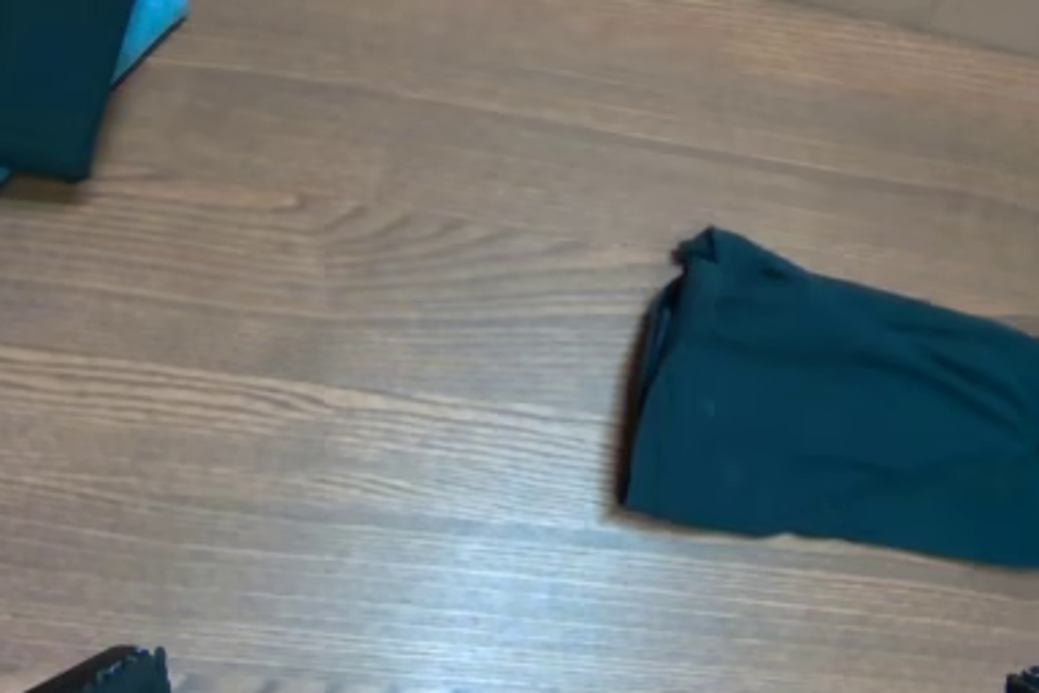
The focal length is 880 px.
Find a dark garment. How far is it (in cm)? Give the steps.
Location: (845, 410)
Opposite edges: (859, 539), (890, 292)
Size in pixels = sqrt((890 - 859)^2 + (539 - 292)^2) = 249 px
Real size: about 16.9 cm
Distance from the camera = focal length * real size / size in pixels = 880 * 16.9 / 249 = 59.7 cm
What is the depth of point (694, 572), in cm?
51.9
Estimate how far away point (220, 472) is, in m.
0.474
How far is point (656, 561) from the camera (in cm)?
51.6
